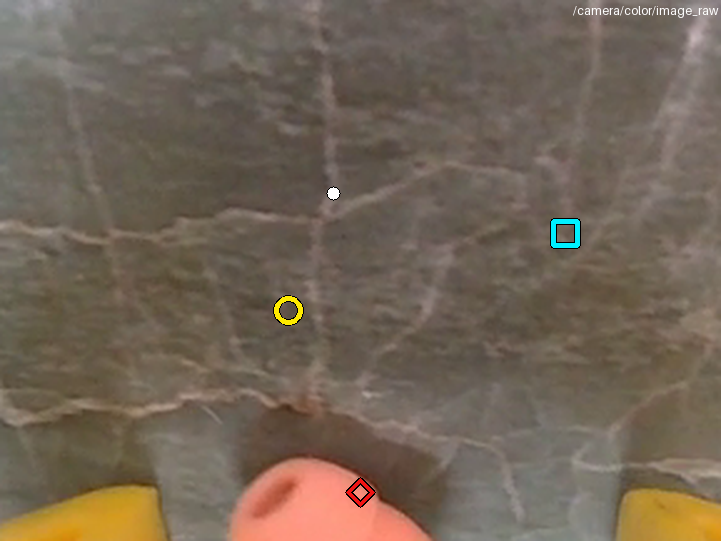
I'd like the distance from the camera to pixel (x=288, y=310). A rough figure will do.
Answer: 0.08 m
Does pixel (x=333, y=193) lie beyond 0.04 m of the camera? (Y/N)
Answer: Y
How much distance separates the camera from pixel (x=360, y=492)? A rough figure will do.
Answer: 0.09 m
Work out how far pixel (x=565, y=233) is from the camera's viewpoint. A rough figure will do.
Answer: 0.08 m
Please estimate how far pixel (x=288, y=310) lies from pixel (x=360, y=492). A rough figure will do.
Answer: 0.02 m
